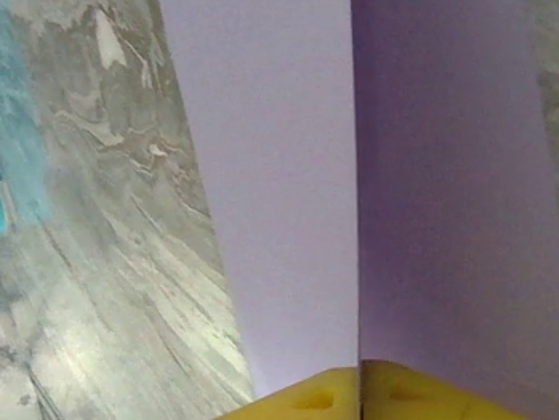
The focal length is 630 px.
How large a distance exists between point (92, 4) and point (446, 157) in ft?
0.473

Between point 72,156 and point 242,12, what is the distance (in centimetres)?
17.0

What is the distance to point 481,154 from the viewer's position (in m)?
0.081

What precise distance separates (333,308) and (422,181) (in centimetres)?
4.3

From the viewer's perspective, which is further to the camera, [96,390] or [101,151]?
[96,390]

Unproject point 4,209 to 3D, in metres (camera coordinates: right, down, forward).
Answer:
(-0.198, -0.002, 0.479)

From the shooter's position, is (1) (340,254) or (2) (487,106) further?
(1) (340,254)

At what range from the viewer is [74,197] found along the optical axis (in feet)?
0.958

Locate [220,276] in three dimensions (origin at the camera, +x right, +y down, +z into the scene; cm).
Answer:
(-1.6, 1.8, 17.5)

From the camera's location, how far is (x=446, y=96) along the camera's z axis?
83 millimetres

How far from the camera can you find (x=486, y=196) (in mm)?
83

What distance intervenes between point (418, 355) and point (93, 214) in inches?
7.68

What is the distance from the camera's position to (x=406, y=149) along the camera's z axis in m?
0.094

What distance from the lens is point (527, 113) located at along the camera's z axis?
0.073 metres

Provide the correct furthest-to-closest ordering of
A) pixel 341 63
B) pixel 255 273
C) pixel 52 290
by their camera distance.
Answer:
pixel 52 290, pixel 255 273, pixel 341 63

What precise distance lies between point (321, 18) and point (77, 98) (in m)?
0.159

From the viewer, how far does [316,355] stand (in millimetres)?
141

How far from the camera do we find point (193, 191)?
17.2cm

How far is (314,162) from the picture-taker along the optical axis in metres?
0.117

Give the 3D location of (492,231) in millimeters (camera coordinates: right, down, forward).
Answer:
(29, 3, 84)

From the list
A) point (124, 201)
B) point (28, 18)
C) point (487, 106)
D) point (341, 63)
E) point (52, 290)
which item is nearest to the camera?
point (487, 106)

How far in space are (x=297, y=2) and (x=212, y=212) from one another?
0.236 feet

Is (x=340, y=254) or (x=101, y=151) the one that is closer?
(x=340, y=254)
